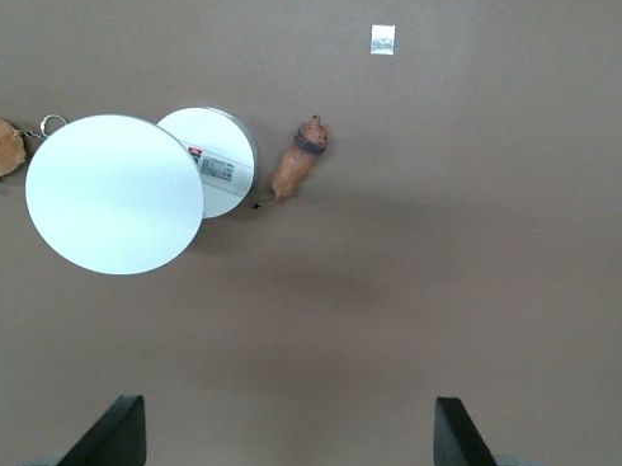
By how much should the gripper move forward to bring its tips level with the lion statue at (298, 161)? I need it in cm.
=> 34.6
Is the lion statue at (298, 161) higher or lower than the gripper's aim point in the wrist camera, and by what distance? I need it in cm.
=> 9.4 up
